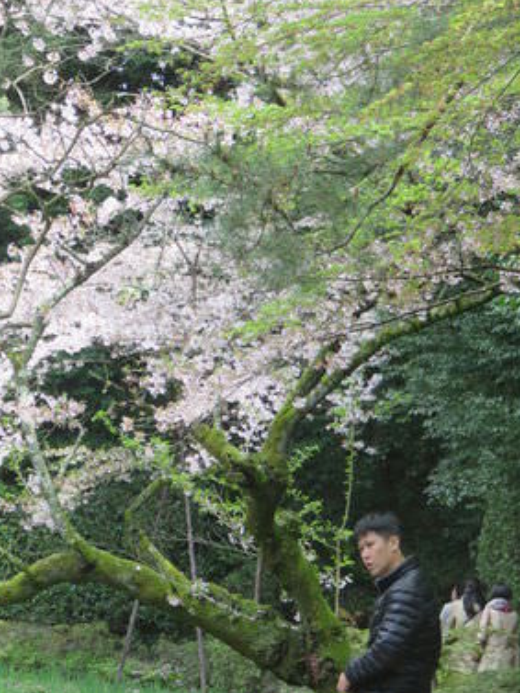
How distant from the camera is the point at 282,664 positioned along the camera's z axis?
841cm

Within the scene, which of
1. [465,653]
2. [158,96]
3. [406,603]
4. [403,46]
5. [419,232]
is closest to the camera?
[406,603]

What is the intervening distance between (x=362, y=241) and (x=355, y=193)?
0.28 meters

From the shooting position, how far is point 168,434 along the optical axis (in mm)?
13297

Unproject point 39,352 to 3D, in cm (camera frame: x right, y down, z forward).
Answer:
(-195, 5, 1204)

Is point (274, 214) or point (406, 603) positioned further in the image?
point (274, 214)

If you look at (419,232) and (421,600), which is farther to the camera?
(419,232)

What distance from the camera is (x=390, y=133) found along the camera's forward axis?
22.0ft

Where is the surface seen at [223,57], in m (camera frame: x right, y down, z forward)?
(-0.18, -1.39, 6.58)

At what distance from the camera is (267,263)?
7.19 metres

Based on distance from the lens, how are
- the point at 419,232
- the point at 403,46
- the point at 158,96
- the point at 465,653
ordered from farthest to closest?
the point at 465,653 → the point at 158,96 → the point at 419,232 → the point at 403,46

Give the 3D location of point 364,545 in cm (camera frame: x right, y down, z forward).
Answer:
(35, 66, 452)

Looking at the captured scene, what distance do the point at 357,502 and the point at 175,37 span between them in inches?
443

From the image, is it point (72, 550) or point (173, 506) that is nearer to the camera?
point (72, 550)

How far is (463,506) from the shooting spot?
1688 centimetres

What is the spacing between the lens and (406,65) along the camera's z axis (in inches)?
238

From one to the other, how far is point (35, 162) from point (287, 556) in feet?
13.4

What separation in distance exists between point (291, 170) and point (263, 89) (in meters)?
1.30

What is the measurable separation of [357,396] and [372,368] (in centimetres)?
299

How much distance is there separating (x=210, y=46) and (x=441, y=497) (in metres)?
7.61

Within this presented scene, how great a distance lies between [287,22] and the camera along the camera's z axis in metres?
6.37

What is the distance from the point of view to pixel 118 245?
9182mm

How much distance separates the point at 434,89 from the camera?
18.8 feet
